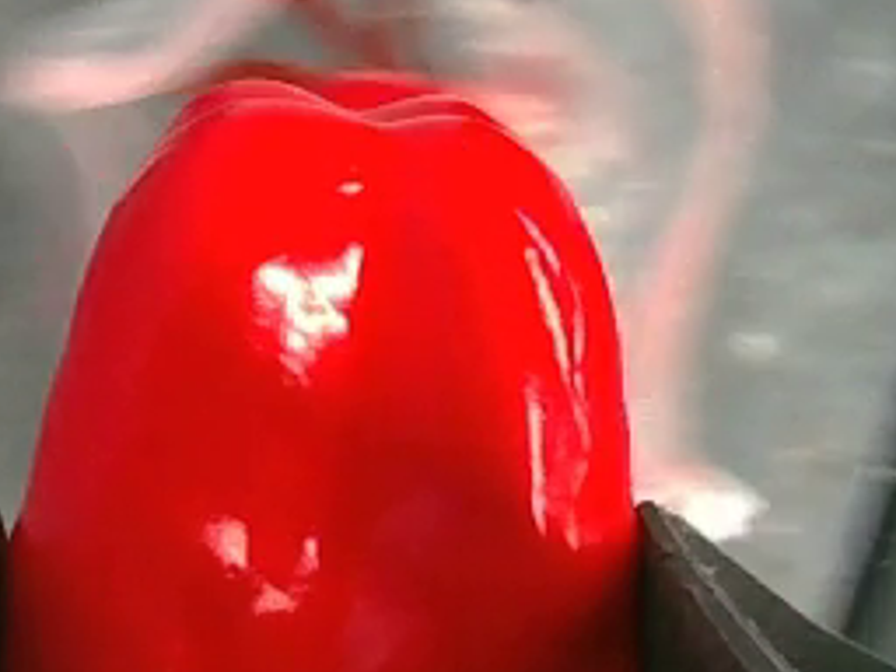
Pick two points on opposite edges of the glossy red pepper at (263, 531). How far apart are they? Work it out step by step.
Actual size ≈ 6.1 cm
Edge pixels: (17, 523), (636, 545)
Size in the image = √((636 − 17)² + (545 − 523)²) = 619 px
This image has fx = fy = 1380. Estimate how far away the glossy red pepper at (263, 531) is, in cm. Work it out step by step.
Depth = focal length × actual size / size in the image = 1380 × 6.1 / 619 = 13.6 cm
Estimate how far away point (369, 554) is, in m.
0.127
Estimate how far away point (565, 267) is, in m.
0.133
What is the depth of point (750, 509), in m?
0.512
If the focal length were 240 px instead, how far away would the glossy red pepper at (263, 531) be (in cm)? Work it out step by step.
Depth = focal length × actual size / size in the image = 240 × 6.1 / 619 = 2.4 cm
